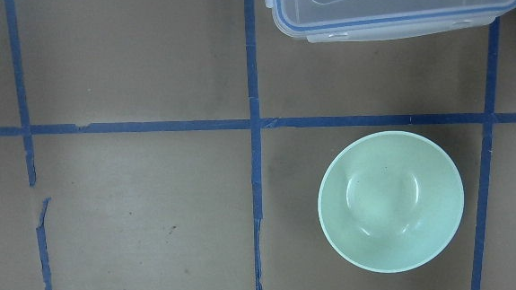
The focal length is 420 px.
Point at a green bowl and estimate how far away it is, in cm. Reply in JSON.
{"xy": [391, 200], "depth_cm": 44.1}
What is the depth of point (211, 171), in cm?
44.7
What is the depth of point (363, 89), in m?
0.424
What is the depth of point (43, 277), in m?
0.480
